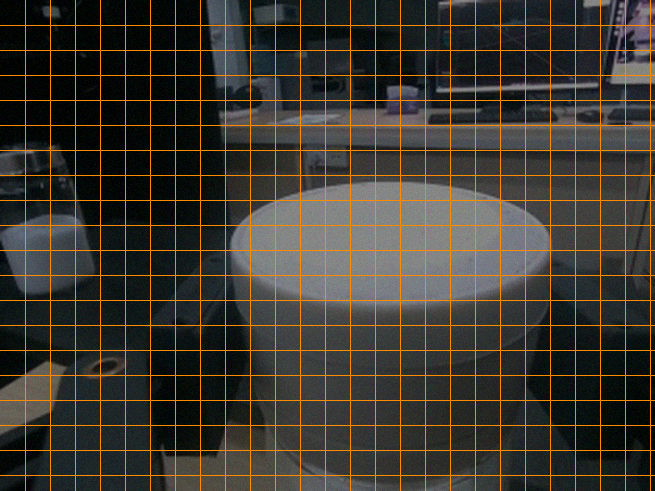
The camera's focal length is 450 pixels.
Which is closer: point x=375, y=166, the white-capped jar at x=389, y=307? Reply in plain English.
The white-capped jar at x=389, y=307.
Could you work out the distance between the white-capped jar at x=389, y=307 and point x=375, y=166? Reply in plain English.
151.2 centimetres
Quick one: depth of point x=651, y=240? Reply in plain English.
Point x=651, y=240 sits about 125.6 centimetres away.
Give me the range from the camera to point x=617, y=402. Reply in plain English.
7.0 centimetres or so.
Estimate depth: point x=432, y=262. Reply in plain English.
6.8 centimetres.
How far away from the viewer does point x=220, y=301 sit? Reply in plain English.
The camera is 7.8 centimetres from point x=220, y=301.
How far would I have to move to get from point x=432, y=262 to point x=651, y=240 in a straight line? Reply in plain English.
Somewhere around 150.3 centimetres.
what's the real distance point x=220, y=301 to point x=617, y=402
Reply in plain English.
Estimated: 6.8 centimetres.
